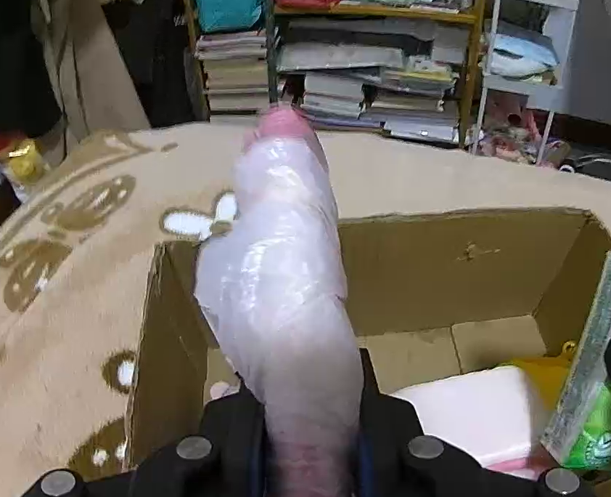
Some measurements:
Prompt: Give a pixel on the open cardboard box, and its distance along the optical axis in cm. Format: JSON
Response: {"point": [460, 260], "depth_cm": 24}

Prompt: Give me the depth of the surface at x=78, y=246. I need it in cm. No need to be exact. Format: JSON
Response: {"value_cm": 38}

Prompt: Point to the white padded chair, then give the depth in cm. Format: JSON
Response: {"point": null, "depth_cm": null}

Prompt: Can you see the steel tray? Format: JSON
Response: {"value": false}

